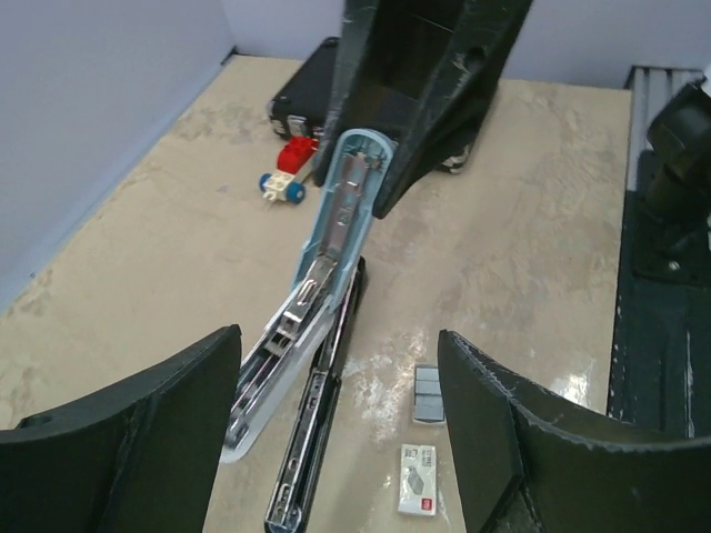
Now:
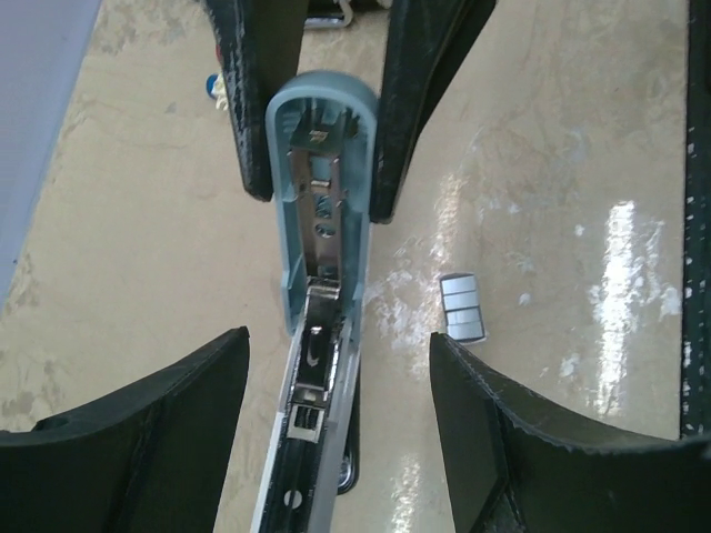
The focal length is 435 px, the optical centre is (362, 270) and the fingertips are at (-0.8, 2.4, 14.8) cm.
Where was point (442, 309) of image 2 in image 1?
[412, 392]
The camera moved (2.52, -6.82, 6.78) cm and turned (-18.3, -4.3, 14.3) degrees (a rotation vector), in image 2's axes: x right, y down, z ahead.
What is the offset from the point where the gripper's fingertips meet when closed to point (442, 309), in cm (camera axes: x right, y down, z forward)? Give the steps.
In image 1: (412, 392)
Lens distortion: small
Without the rotation = (412, 392) rotated by (18.3, 4.3, -14.3) degrees = (454, 232)
Parallax in y = 232 − 309 = -77 px
Pixels from centre = 232 − 270 = -38 px
Depth = (focal length × move down − pixels from centre × move ahead) ÷ parallax = (435 × (-6.82) − (-38) × 6.78) ÷ (-77) = (-2966.7 − (-257.64)) ÷ (-77) = -2709.06 ÷ (-77) = 35.2 cm
Right of the camera = (x − centre x) × depth ÷ focal length = (442 − 362) × 35.2 ÷ 435 = 6.5 cm
Down from the camera = (y − centre y) × depth ÷ focal length = (309 − 270) × 35.2 ÷ 435 = 3.2 cm
Offset = (right, down, depth) − fingertips = (6.5, 3.2, 35.2) − (-0.8, 2.4, 14.8) = (7.3, 0.8, 20.4) cm
Between the fingers? no
